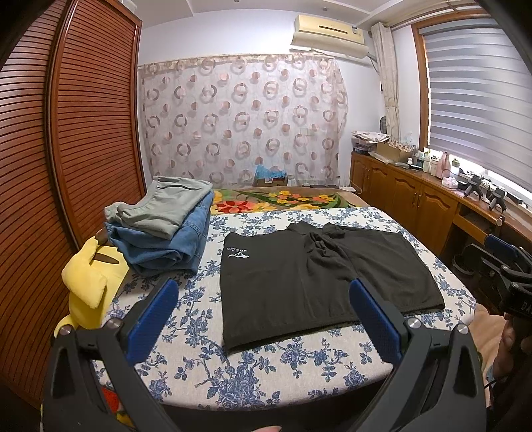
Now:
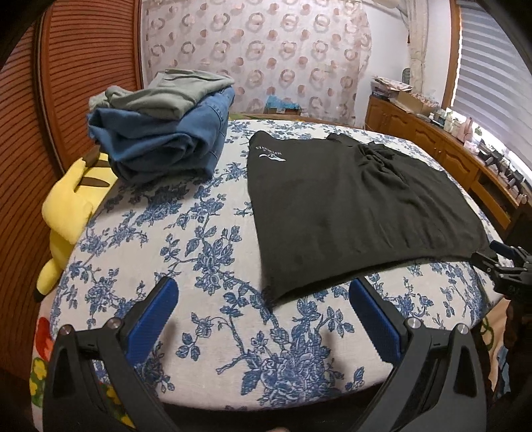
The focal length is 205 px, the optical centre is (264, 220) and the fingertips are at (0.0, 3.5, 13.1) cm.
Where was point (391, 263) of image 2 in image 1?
[313, 328]
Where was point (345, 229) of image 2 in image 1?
[280, 307]
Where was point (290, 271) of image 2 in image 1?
[236, 336]
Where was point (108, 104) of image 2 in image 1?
[121, 219]
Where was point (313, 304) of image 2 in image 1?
[251, 354]
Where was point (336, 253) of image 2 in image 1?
[268, 325]
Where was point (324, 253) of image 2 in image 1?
[259, 325]
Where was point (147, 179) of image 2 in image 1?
[153, 274]
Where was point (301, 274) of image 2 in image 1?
[242, 337]
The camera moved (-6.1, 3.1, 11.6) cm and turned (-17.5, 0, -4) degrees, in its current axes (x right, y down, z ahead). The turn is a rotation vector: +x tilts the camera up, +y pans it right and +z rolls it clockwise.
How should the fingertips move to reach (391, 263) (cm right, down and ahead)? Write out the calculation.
Match in image 1: (313, 328)
Lens distortion: too large to triangulate
Estimated depth ≈ 16.4 cm
Right of the camera ≈ 12.1 cm
Down from the camera ≈ 4.0 cm
From the fingertips = (right, down, depth) - fingertips = (12.1, 4.0, 16.4) - (0.0, 3.5, 13.1) = (12.1, 0.5, 3.3) cm
Is that point where the fingertips would close? no
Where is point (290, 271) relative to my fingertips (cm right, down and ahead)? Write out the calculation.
Match in image 1: (236, 336)
Lens distortion: too large to triangulate
Estimated depth ≈ 14.4 cm
Right of the camera = (x - centre x) × depth / focal length = (290 - 264) × 14.4 / 205 = 1.8 cm
Down from the camera = (y - centre y) × depth / focal length = (271 - 220) × 14.4 / 205 = 3.6 cm
From the fingertips = (right, down, depth) - fingertips = (1.8, 3.6, 14.4) - (0.0, 3.5, 13.1) = (1.8, 0.1, 1.3) cm
Is that point where the fingertips would close? maybe
